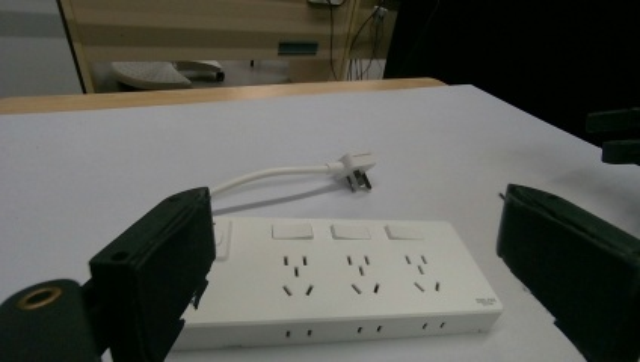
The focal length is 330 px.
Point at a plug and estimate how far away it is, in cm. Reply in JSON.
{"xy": [358, 162], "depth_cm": 31.9}
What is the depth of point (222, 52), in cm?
146.7
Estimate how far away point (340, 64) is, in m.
1.77
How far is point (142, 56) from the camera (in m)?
1.32
